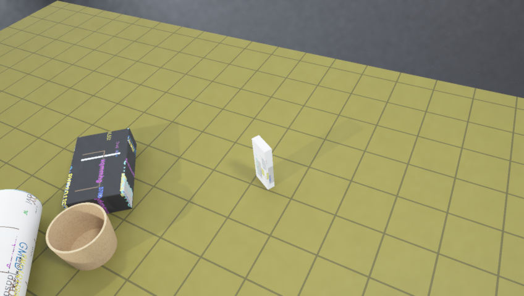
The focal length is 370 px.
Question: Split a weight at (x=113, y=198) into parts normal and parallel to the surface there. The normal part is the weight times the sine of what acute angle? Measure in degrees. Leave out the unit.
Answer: 1

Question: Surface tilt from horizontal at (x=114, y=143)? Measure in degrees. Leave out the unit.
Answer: 0

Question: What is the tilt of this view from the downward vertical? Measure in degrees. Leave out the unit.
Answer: 45

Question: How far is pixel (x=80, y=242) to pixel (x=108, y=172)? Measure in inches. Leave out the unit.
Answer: 3.0

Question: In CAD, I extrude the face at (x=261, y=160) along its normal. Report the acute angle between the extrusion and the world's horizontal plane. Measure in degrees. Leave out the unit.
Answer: 0

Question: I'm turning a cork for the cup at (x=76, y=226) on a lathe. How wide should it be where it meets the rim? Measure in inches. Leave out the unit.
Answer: 2.0

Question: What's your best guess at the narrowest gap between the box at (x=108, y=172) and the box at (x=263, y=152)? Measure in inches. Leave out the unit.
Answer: 5.4

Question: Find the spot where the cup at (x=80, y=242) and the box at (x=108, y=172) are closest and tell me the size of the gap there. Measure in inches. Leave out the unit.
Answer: 0.5

